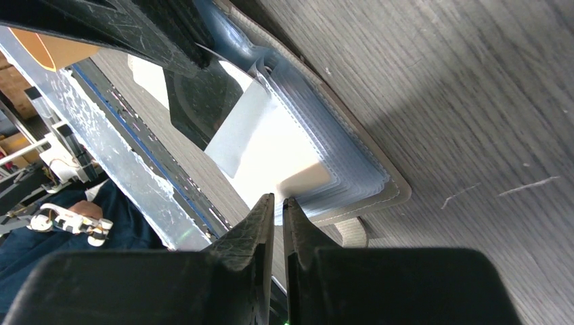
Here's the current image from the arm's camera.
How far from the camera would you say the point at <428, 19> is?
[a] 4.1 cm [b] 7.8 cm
b
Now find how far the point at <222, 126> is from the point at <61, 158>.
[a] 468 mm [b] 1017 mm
b
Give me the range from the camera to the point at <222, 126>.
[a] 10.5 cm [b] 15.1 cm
b
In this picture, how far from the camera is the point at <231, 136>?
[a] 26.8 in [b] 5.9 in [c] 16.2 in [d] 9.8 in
b
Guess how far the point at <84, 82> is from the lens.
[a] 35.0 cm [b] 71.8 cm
a
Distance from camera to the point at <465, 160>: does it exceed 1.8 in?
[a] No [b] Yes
b
